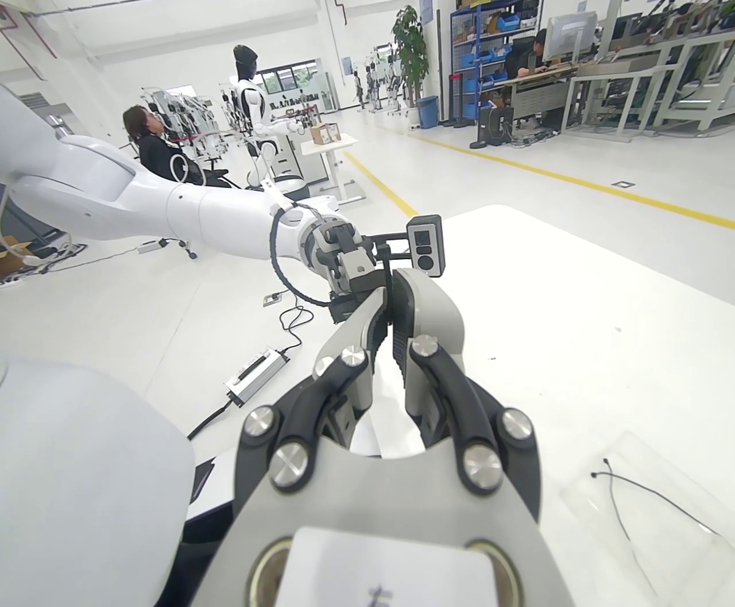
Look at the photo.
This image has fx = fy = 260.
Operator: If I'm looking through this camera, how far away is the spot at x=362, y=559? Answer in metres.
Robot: 0.045
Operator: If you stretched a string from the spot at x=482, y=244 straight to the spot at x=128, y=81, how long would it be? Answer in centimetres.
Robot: 688.0
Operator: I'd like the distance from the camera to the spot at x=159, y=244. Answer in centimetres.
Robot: 283.3
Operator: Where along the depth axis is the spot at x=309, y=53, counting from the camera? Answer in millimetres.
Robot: 4986
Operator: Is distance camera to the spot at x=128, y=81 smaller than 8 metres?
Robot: yes
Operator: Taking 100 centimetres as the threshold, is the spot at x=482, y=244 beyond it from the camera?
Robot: no
